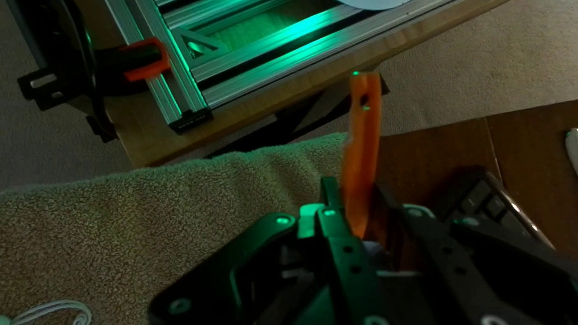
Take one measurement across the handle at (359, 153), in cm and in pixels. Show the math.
Physical size ≈ 1.6 cm
Edges: (344, 152), (378, 156)
Apparent size = √((378 - 344)² + (156 - 152)²) = 34 px
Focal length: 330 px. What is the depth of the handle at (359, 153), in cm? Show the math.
Distance from the camera = focal length × physical size / apparent size = 330 × 1.6 / 34 = 15.5 cm
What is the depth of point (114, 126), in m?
0.314
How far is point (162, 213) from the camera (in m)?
0.266
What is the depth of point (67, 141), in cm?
98.7
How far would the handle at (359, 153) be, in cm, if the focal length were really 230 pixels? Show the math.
Distance from the camera = focal length × physical size / apparent size = 230 × 1.6 / 34 = 10.8 cm
